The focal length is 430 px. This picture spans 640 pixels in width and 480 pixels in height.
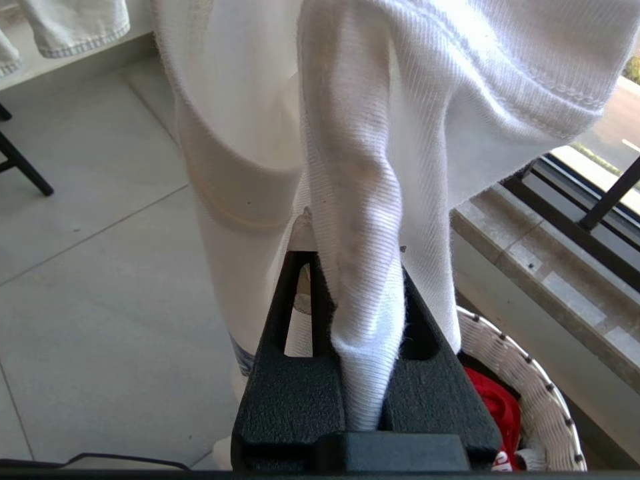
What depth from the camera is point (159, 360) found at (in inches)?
35.26

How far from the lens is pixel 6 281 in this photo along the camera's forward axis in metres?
1.023

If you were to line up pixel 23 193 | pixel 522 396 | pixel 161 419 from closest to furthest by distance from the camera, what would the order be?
pixel 522 396 < pixel 161 419 < pixel 23 193

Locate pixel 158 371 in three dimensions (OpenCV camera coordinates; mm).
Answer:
(-338, 275, 883)

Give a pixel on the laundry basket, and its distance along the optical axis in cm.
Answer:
[533, 394], 53.7 cm

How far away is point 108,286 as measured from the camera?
996 millimetres

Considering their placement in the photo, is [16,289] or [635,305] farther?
[16,289]

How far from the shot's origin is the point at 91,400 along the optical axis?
2.818 feet

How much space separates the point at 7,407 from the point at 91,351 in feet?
0.637

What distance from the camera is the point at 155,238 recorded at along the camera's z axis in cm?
106.1

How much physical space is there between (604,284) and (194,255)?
821 mm

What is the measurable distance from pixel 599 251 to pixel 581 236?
3.1 centimetres

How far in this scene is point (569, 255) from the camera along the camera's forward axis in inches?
26.66

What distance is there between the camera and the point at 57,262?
1045 millimetres

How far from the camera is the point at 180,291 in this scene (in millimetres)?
979

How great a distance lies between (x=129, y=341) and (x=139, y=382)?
0.098 metres

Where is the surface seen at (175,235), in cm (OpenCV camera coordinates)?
(-36.4, -1.3, 106.5)

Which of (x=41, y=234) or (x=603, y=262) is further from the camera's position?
(x=41, y=234)
